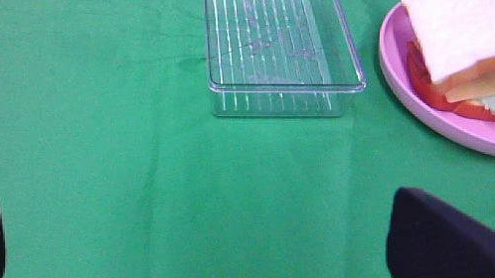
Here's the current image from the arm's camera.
Could you tell me how far to the left or right the plate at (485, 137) is from the fingers?
Answer: right: 24.1 cm
How much more must the gripper move forward for its fingers to be level with the plate?
Answer: about 26.2 cm
